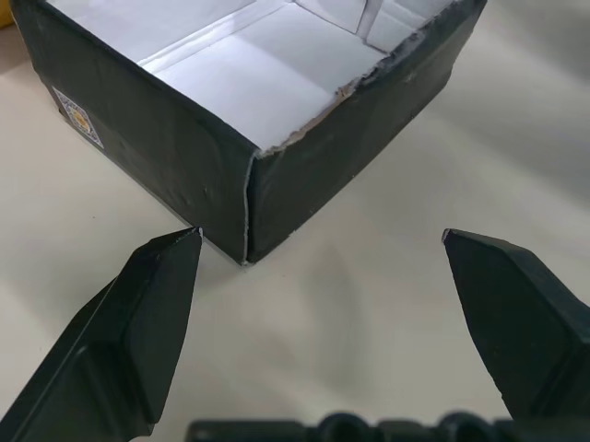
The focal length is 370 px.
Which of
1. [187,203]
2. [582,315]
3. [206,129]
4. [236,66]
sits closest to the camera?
[582,315]

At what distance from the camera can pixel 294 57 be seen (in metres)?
0.230

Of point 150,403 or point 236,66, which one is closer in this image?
point 150,403

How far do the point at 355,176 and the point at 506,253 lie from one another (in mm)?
115

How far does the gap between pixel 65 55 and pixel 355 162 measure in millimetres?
119

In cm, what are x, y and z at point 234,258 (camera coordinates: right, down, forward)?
(-2.4, 1.4, 14.7)

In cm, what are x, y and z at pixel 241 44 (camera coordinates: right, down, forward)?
(-3.5, -11.5, 23.2)

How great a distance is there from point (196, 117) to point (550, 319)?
0.306 feet

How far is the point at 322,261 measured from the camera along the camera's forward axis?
0.158 m

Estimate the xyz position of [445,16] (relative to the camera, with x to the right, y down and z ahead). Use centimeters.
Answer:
(6.2, -8.5, 14.7)

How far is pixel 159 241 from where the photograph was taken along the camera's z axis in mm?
84

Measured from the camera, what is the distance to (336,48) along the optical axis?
9.35 inches

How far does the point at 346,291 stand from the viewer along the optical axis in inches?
5.96

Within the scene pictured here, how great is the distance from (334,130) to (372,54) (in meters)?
0.147

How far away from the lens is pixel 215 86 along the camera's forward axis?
21.0cm

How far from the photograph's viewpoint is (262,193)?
0.356 feet

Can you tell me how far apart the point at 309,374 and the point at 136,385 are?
8.1 centimetres

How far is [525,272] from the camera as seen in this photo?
0.071m

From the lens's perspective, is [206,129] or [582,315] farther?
[206,129]

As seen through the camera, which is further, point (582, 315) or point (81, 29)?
point (81, 29)

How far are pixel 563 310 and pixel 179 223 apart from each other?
0.446ft

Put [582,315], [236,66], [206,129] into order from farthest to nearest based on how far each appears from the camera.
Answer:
[236,66]
[206,129]
[582,315]

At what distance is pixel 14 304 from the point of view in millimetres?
134
